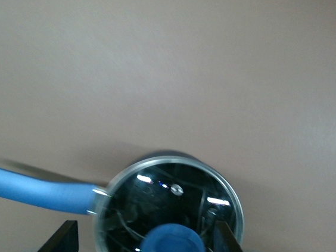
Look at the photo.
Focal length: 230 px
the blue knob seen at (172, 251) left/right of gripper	right
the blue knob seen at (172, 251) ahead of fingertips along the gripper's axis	2 inches
